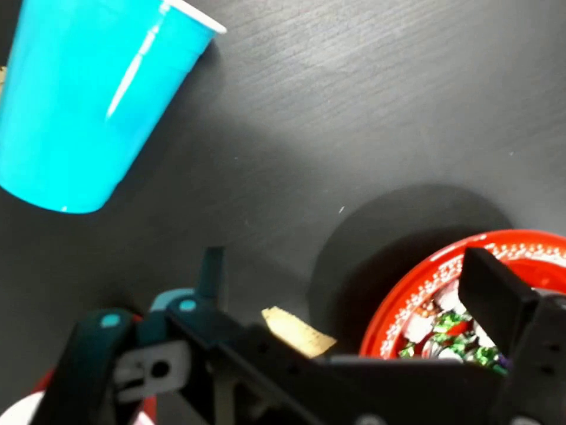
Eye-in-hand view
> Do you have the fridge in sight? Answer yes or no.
No.
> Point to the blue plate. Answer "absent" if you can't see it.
absent
> At which pixel can you see the teal cup, and how far away, in inches? Answer "absent" if you can't see it.
(86, 106), 7.8 inches
